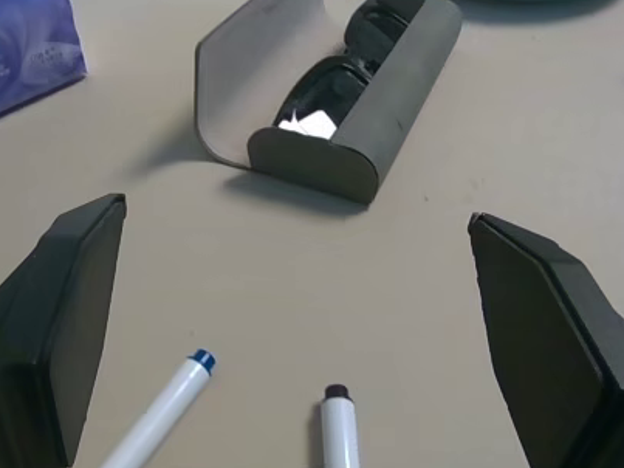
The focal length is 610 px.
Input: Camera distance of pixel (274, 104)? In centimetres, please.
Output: Somewhere near 31 centimetres.
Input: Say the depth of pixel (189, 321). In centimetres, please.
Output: Roughly 21 centimetres from the viewpoint.
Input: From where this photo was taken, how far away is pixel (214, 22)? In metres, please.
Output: 0.38 metres, roughly.
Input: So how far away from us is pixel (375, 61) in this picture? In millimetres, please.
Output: Somewhere near 319 millimetres.
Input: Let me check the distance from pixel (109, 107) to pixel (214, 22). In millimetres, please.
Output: About 110 millimetres, straight-line.
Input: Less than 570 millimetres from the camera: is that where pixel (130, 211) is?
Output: yes
